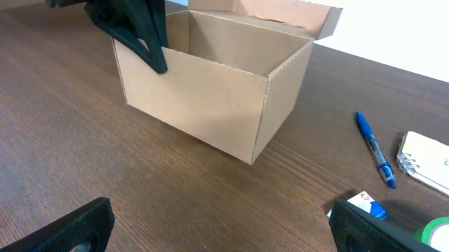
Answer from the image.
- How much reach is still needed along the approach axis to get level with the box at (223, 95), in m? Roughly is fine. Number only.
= 0.13
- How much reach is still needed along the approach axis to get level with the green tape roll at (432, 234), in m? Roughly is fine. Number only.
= 0.06
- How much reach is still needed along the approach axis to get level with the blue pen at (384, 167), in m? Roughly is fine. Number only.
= 0.17
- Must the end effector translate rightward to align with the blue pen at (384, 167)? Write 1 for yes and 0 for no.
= 1
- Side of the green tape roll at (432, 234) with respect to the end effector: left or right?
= right
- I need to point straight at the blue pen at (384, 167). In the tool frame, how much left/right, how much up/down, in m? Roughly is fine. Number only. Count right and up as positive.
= 0.20, -0.10
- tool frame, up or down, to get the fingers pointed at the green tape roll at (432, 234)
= down
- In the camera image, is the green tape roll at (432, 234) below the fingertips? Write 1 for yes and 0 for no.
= 1
